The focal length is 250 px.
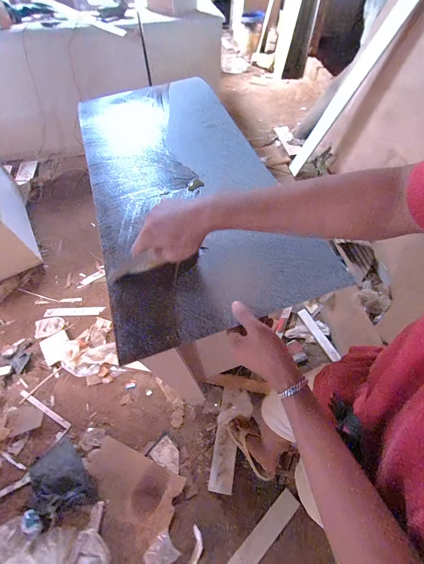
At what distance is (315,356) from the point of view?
4.649 feet

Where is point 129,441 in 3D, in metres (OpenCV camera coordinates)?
(-0.404, 0.778, 1.205)

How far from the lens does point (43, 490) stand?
3.486ft

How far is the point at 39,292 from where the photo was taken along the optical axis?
1719 mm

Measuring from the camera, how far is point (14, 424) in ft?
4.042

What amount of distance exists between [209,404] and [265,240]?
108.1 cm

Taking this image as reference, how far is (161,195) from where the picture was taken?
0.576m

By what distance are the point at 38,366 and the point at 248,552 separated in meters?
1.375

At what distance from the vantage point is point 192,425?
4.066 feet

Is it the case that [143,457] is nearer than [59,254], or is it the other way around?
[143,457]

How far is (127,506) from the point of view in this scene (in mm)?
1077

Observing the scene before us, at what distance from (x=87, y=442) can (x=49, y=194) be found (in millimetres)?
1983

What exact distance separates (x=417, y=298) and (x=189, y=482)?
1563 mm

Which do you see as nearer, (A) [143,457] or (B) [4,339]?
(A) [143,457]

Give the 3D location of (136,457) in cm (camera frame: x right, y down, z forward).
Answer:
(-35.7, 83.7, 117.3)

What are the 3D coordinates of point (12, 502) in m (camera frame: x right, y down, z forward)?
(-0.869, 0.963, 1.076)

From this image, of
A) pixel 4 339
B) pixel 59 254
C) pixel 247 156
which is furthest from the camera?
pixel 59 254

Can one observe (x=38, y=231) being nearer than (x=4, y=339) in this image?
No

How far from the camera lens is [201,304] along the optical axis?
418 mm

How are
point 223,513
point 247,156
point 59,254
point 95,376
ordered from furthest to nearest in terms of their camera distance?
point 59,254, point 95,376, point 223,513, point 247,156

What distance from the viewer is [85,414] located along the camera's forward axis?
4.145ft

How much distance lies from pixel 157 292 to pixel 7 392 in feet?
4.890

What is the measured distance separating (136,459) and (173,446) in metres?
0.179
